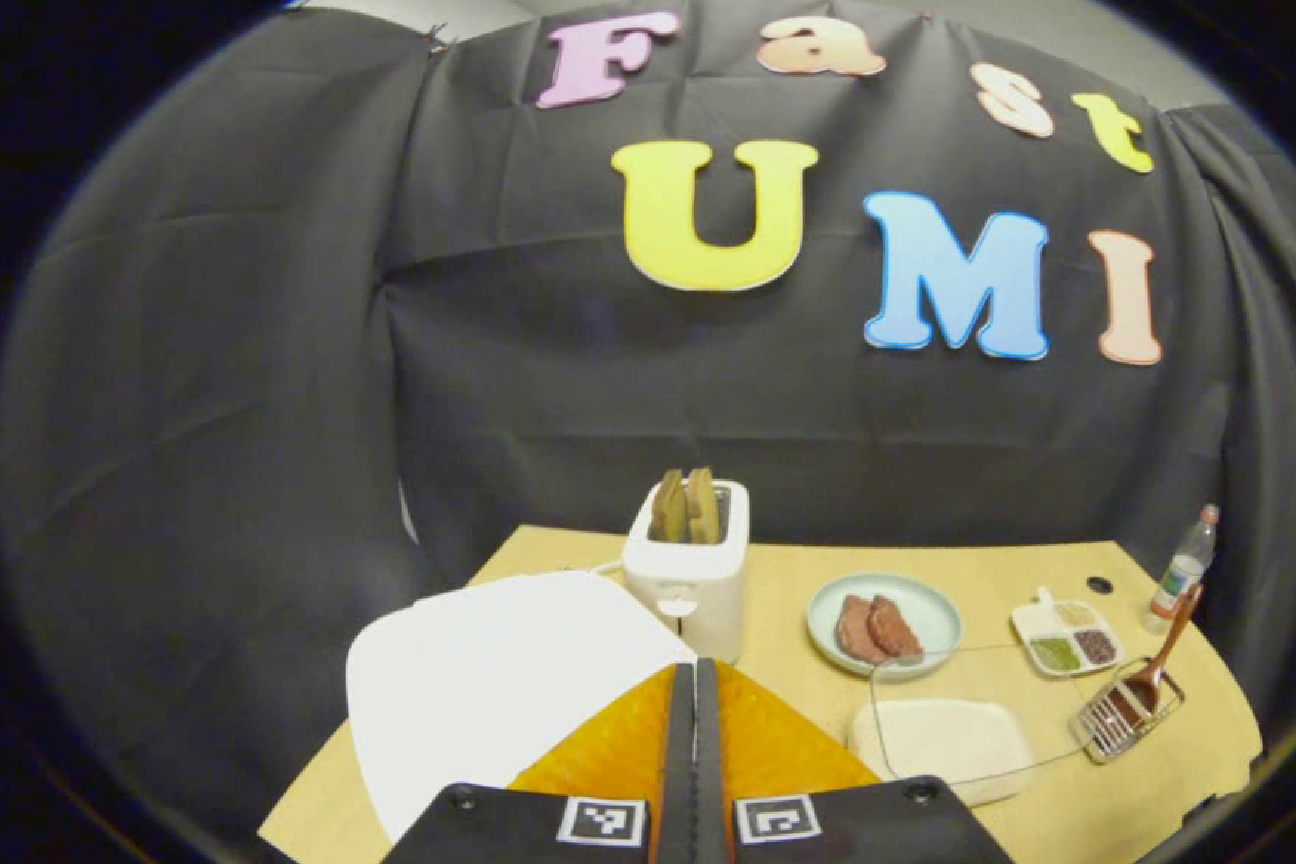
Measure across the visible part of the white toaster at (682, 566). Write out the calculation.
Physical span ≈ 13.8 cm
Edges: (619, 562), (744, 571)
Span in pixels = √((744 - 619)² + (571 - 562)²) = 125 px
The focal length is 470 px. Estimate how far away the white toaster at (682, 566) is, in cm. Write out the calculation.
Depth = focal length × physical span / span in pixels = 470 × 13.8 / 125 = 51.9 cm
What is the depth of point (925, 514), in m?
0.849
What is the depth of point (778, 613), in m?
0.662
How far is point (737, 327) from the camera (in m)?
0.795
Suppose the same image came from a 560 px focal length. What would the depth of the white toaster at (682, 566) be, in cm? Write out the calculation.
Depth = focal length × physical span / span in pixels = 560 × 13.8 / 125 = 61.8 cm
